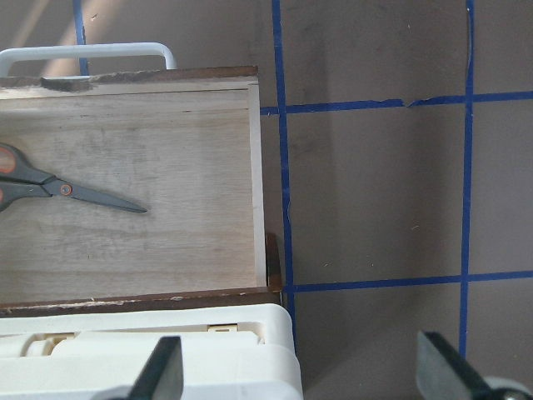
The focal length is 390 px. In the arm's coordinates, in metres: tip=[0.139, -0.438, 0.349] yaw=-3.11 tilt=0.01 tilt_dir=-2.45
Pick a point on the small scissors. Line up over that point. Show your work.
Small scissors: pixel (22, 181)
Spot straight below the gripper: (276, 220)
Gap right in the picture ≈ -0.248 m
Gap up in the picture ≈ 0.063 m
Picture right, in the arm's axes = (cos(yaw), sin(yaw)) = (cos(-3.11), sin(-3.11)) = (-1.000, -0.032)
Picture up, in the arm's axes = (-sin(yaw), cos(yaw)) = (0.032, -1.000)
Move = gap right * picture right + gap up * picture up = -0.248 * (-1.000, -0.032) + 0.063 * (0.032, -1.000) = (0.250, -0.055) m
Target = tip + move = (0.139, -0.438) + (0.250, -0.055) = (0.389, -0.493) m
Length of the move = sqrt(0.250^2 + (-0.055)^2) = 0.256 m
Lined up to begin with (within 0.02 m)? 0.256 >= 0.02, so no
